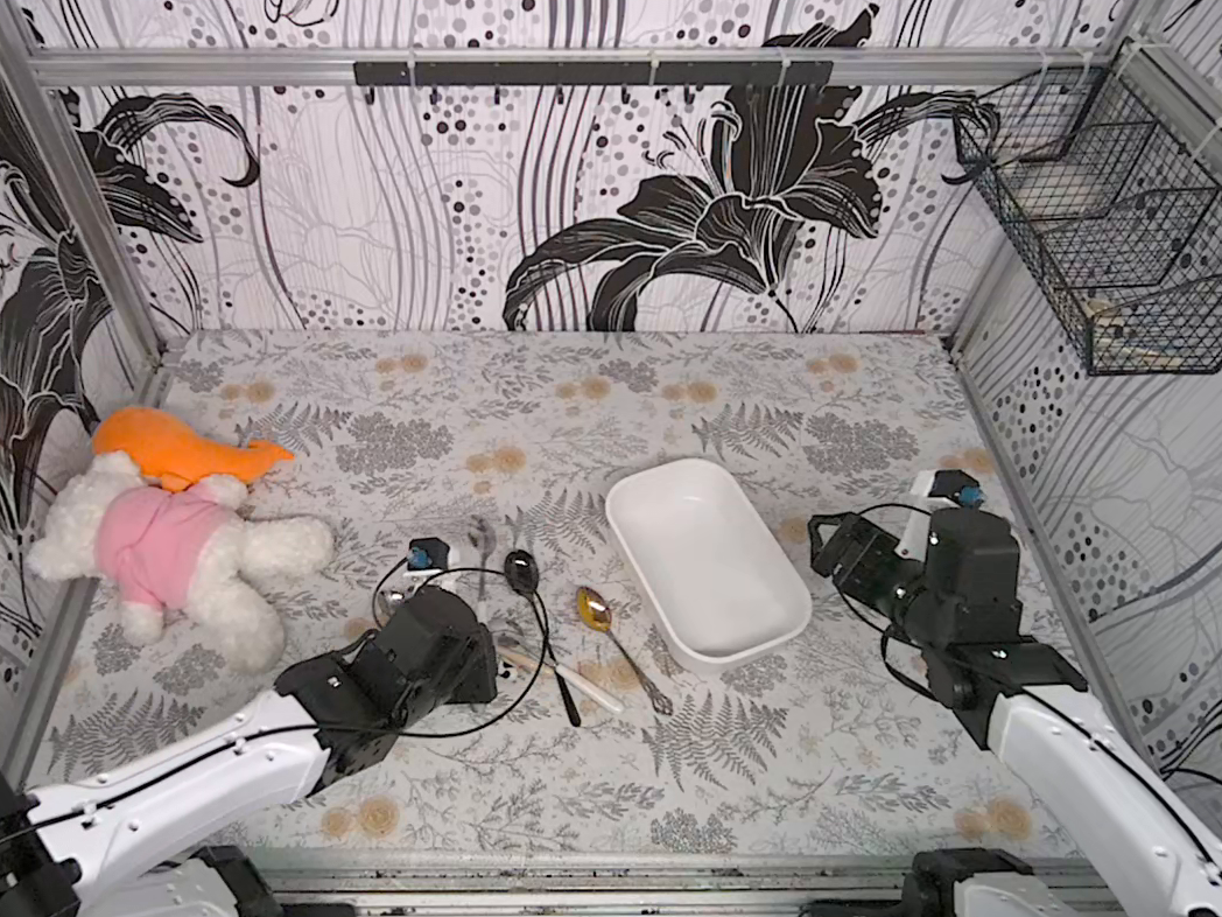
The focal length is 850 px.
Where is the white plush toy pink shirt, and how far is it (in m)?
(159, 517), 0.936 m
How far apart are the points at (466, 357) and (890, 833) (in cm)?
76.6
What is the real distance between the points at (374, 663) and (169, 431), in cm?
53.1
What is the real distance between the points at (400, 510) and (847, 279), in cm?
70.3
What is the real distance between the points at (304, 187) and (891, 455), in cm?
82.8
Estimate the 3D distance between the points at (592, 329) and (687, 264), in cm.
16.9
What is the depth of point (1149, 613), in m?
0.919
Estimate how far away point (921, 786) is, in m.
0.842
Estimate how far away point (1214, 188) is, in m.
0.784
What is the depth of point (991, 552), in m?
0.633
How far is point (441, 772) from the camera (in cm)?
85.5
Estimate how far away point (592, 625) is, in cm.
95.1
